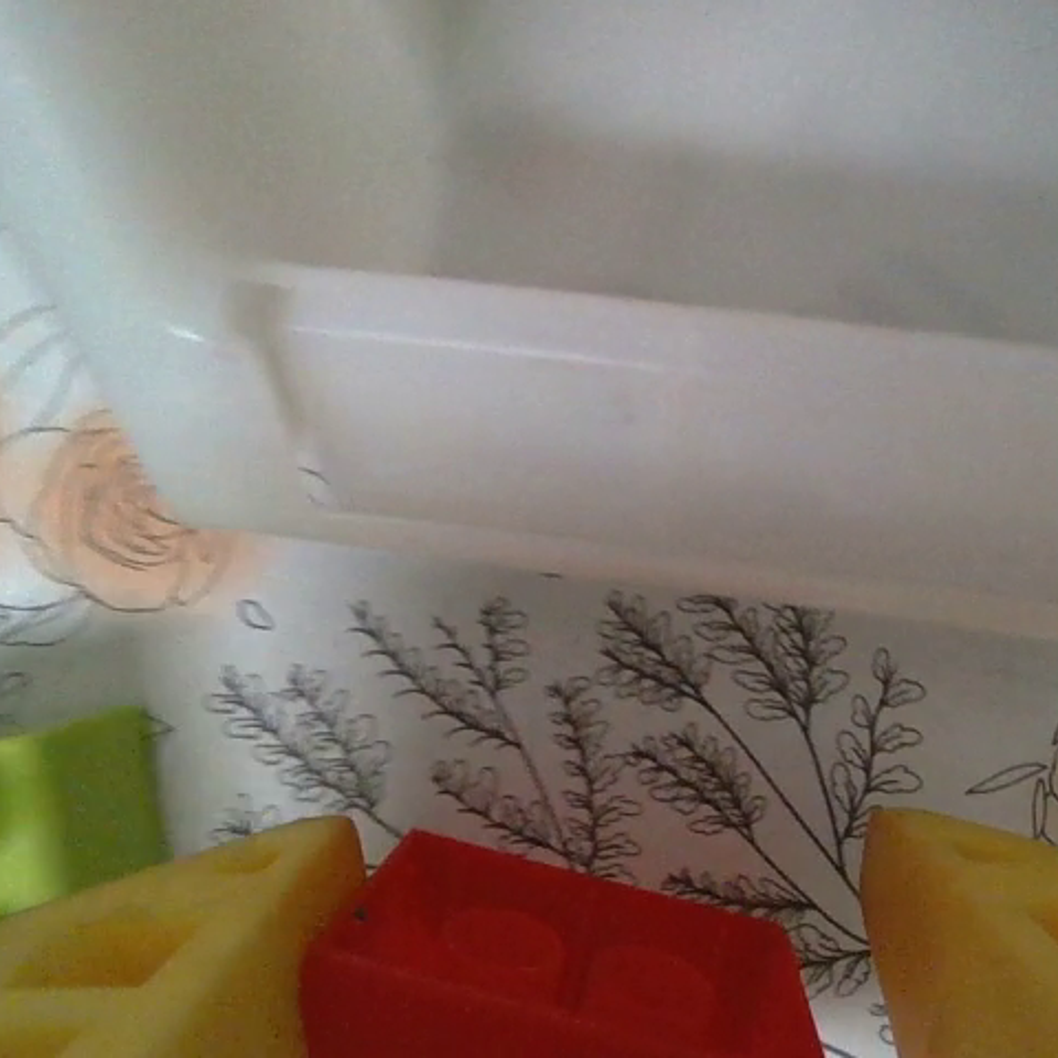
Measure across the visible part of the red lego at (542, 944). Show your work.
Actual size: about 4.6 cm
Edges: (311, 944), (790, 944)
Apparent size = 790 - 311 = 479 px
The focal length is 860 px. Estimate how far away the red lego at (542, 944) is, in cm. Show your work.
Distance = focal length * actual size / apparent size = 860 * 4.6 / 479 = 8.3 cm
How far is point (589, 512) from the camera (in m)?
0.069
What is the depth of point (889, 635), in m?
0.102
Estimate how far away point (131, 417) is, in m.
0.067
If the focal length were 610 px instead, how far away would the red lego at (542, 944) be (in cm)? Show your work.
Distance = focal length * actual size / apparent size = 610 * 4.6 / 479 = 5.9 cm
